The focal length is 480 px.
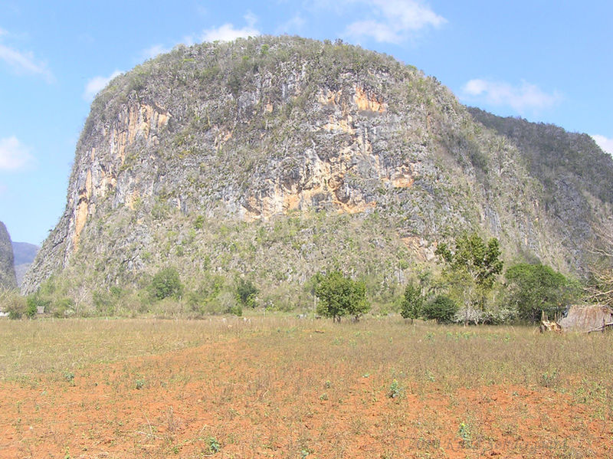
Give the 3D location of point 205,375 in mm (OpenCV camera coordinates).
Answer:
(-3146, 4545, 15055)

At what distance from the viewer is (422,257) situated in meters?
61.8

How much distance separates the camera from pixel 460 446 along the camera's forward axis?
8242mm

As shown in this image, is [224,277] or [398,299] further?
[224,277]

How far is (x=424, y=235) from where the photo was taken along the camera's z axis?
62688 millimetres

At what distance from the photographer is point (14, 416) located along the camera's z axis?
11.0 meters

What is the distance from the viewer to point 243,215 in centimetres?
7131

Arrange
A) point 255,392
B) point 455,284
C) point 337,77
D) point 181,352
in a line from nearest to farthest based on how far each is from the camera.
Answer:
point 255,392, point 181,352, point 455,284, point 337,77

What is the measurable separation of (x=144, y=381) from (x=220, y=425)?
17.4 feet

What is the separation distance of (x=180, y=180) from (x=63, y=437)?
7175 centimetres

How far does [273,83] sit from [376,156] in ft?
76.3

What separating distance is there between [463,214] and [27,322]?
52799 millimetres

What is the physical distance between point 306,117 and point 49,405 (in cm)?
6537

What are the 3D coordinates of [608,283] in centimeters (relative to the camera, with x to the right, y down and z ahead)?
(1066, 190, 1705)

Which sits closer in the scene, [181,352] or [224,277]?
[181,352]

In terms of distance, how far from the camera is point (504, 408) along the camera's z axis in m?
9.93

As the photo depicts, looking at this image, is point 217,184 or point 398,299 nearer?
point 398,299

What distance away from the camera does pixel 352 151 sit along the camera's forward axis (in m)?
69.7

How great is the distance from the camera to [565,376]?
1207 cm

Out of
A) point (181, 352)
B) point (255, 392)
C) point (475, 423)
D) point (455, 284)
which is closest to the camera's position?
point (475, 423)

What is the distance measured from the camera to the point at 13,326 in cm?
3706

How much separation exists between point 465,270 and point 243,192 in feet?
148

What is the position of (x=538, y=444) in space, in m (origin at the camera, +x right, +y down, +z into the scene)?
(3.86, 3.58, 8.02)
